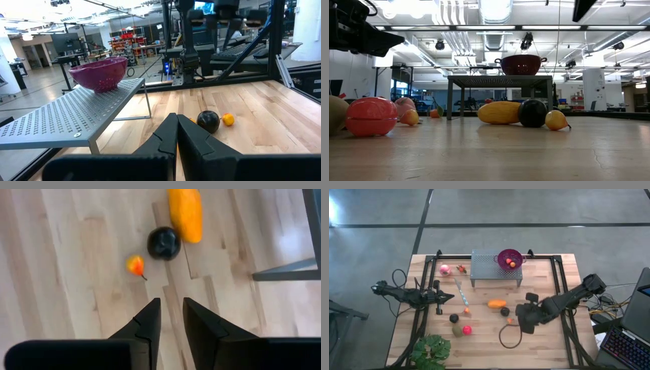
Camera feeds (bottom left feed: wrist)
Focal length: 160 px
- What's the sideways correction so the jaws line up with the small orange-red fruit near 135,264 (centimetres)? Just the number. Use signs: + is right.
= -5.2
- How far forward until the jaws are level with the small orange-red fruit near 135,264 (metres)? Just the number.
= 0.164
